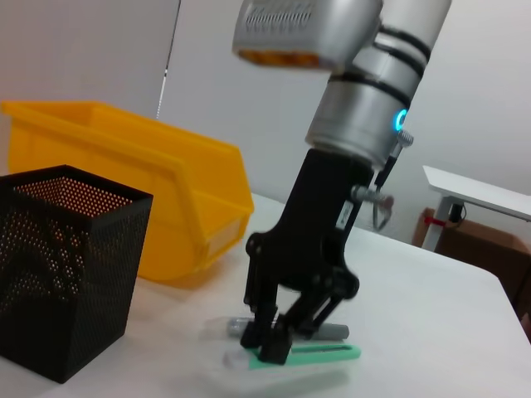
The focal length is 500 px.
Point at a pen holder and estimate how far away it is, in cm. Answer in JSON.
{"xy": [67, 265], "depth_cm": 28.7}
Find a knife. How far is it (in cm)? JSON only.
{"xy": [325, 354], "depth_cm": 38.5}
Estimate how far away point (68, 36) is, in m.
0.587
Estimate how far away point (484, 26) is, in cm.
235.1
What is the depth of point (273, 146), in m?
0.828
